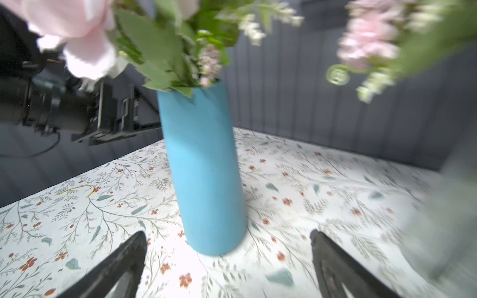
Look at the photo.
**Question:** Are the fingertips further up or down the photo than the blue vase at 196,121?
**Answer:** down

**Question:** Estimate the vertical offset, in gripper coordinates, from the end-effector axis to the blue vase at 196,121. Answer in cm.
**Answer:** 3.6 cm up

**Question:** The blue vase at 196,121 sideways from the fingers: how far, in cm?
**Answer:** 3.5 cm to the left

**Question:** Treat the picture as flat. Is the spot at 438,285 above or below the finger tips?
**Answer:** below

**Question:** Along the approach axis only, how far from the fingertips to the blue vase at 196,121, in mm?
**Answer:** 92 mm

